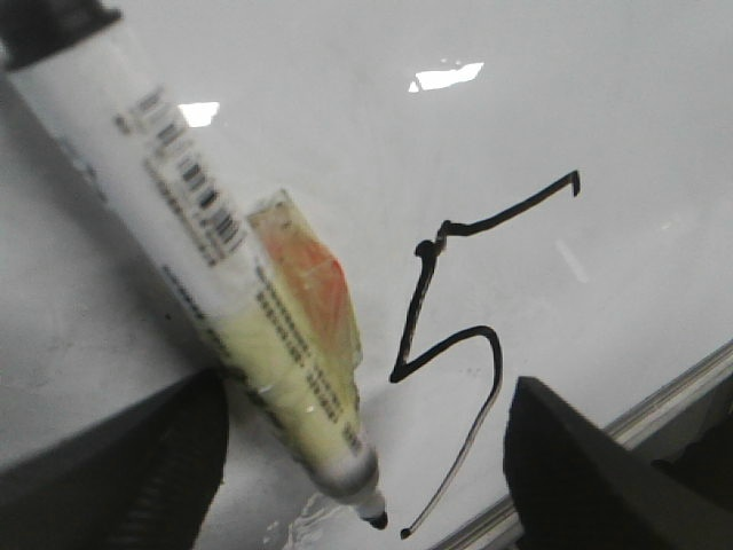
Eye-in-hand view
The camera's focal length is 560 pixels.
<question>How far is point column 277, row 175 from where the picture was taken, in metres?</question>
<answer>Around 0.106 metres.</answer>
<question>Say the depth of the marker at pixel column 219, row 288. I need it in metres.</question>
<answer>Around 0.088 metres.</answer>
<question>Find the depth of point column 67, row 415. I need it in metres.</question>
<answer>Around 0.099 metres.</answer>
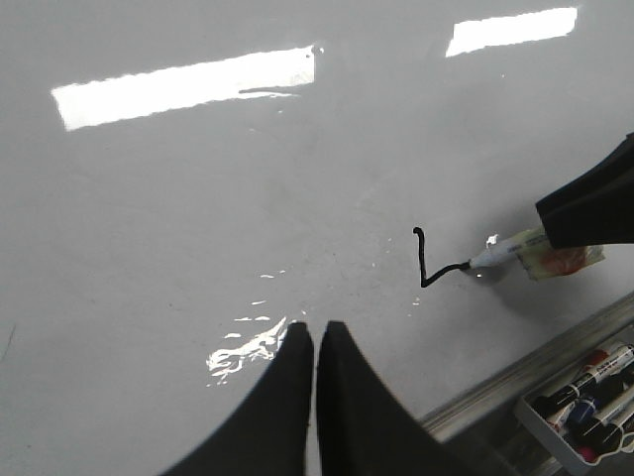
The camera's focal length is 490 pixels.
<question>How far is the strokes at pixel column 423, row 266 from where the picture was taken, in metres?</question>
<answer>Around 0.315 metres.</answer>
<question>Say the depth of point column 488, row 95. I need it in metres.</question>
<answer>Around 0.369 metres.</answer>
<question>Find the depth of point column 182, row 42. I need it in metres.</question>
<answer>Around 0.274 metres.</answer>
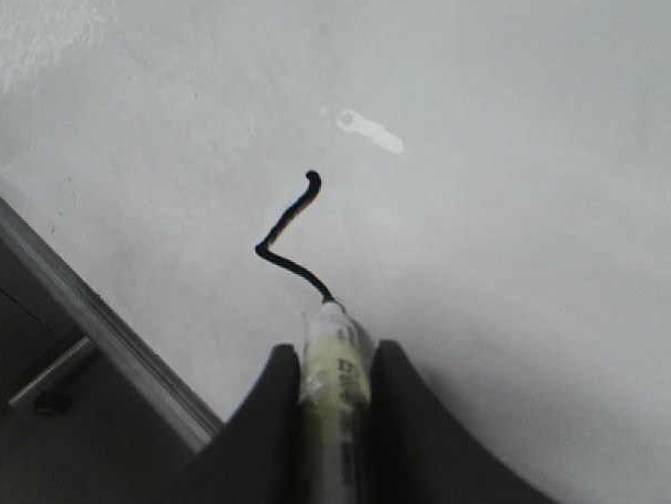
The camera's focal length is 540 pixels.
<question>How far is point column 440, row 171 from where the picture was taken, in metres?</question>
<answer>Around 0.160 metres.</answer>
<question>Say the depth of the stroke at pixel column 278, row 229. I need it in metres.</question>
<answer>Around 0.199 metres.</answer>
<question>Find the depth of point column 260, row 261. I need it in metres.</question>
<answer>Around 0.207 metres.</answer>
